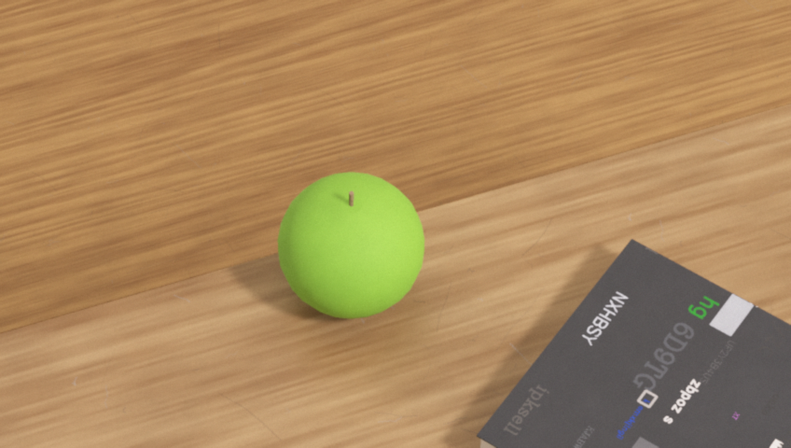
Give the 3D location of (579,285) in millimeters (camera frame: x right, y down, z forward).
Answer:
(101, 33, 1544)

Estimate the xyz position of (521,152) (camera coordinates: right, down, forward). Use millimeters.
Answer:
(124, -70, 2771)

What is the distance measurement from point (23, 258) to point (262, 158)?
255 mm

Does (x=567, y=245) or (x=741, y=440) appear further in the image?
(x=567, y=245)

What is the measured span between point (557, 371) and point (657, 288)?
0.253ft

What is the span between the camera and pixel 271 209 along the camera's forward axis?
107.28 inches

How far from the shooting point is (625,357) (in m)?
1.482

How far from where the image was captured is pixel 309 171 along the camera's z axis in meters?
2.753

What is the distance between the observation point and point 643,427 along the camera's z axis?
1456 mm

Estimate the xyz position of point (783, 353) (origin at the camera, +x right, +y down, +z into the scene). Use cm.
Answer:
(20.4, 6.8, 148.5)

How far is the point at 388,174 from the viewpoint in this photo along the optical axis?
275.3 cm

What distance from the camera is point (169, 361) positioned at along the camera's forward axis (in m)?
1.510

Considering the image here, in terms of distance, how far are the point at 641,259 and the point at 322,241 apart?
0.579 feet

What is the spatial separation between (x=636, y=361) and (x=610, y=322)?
28mm

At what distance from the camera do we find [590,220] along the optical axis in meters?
1.570

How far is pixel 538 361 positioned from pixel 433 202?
1258 mm

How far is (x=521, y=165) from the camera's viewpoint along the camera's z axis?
2762 millimetres

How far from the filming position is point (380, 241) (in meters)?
1.477

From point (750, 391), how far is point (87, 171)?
1.375 metres
